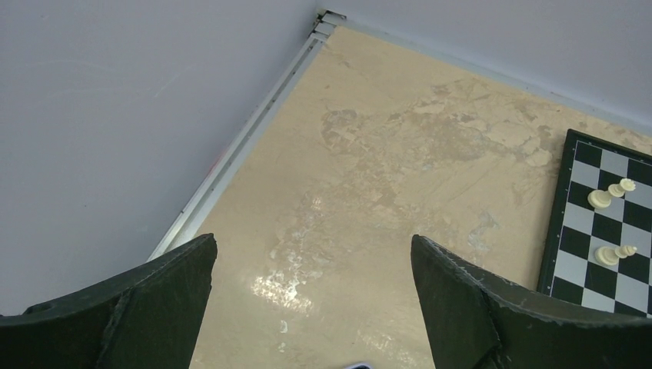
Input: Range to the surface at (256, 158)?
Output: 49 centimetres.
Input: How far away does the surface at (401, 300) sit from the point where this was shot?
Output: 41 centimetres.
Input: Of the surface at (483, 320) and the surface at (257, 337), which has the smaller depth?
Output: The surface at (483, 320).
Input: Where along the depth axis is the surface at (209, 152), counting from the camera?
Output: 50 centimetres.
